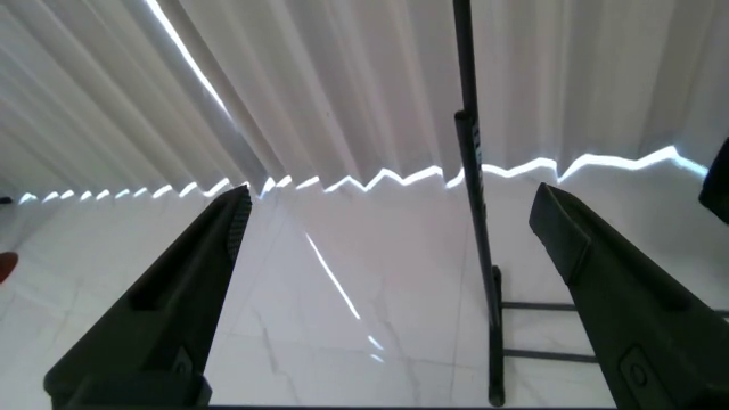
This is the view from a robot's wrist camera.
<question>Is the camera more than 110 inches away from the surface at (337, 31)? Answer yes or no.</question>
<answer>no</answer>
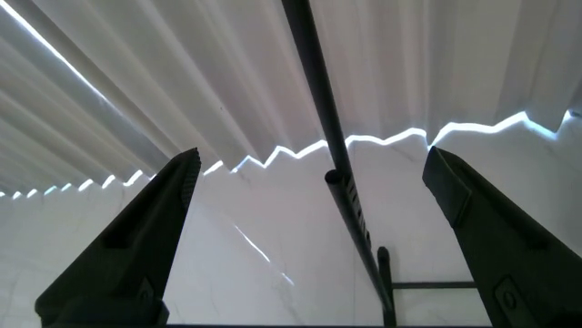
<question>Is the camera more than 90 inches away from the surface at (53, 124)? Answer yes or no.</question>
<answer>no</answer>
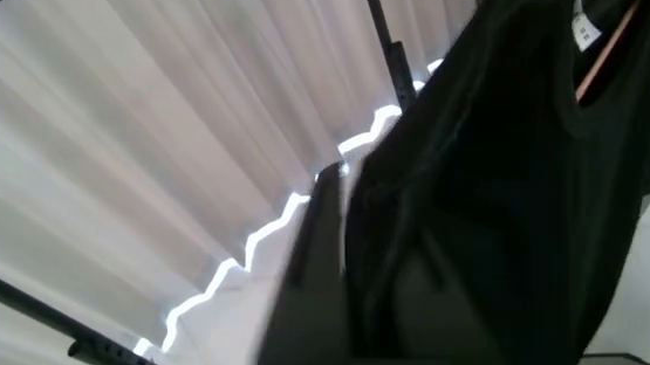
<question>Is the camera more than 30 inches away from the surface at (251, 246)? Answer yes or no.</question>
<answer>yes</answer>
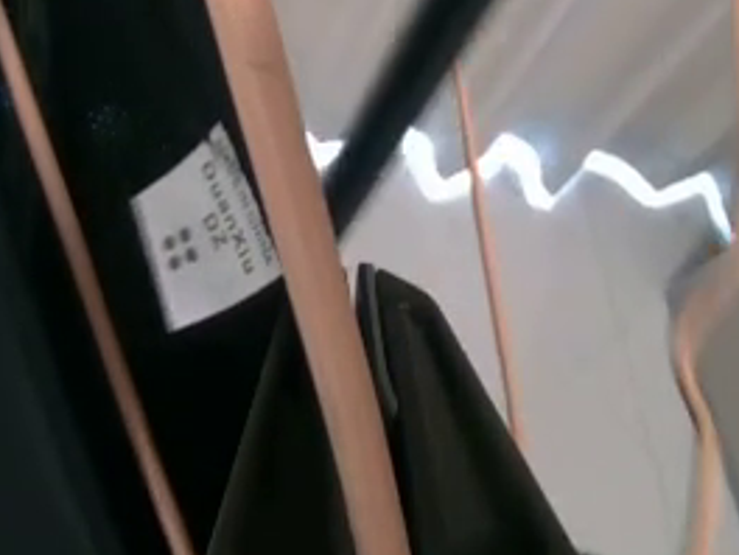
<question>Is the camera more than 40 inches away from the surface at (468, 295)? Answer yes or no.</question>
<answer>yes</answer>
